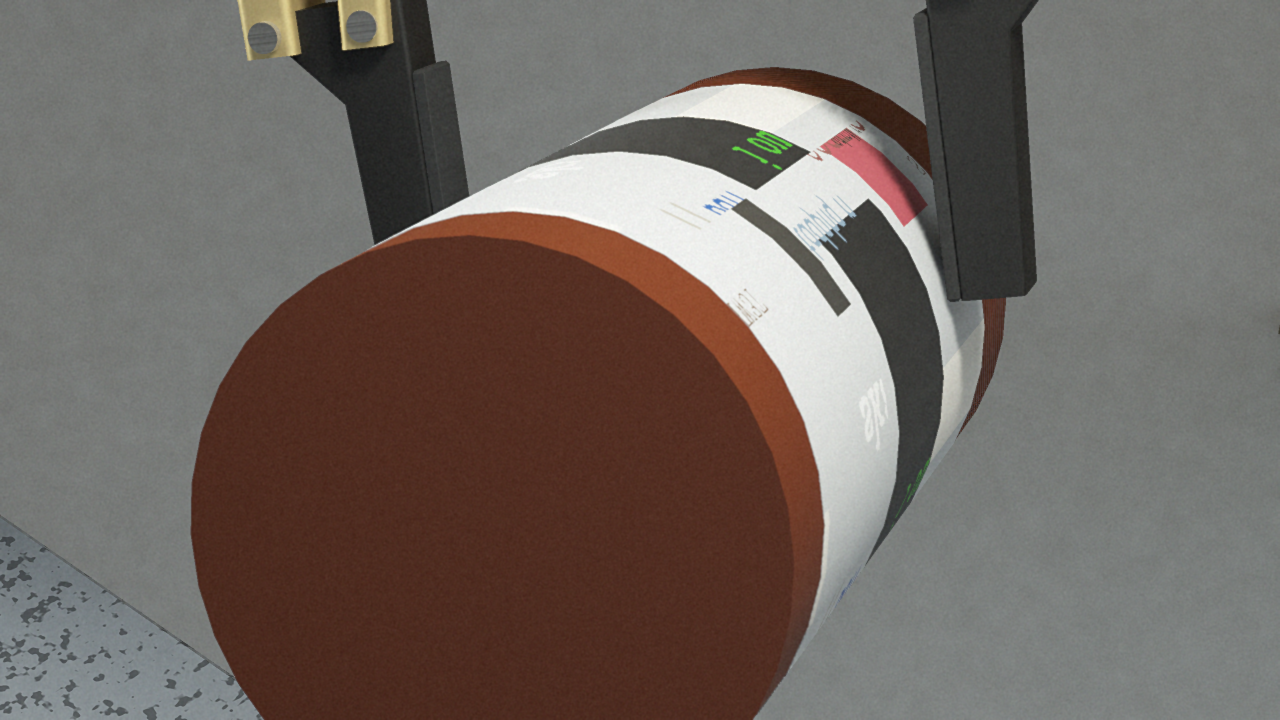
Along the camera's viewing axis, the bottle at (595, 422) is 0.330 meters out.
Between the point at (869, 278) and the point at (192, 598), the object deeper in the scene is the point at (192, 598).
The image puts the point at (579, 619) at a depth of 0.335 meters.
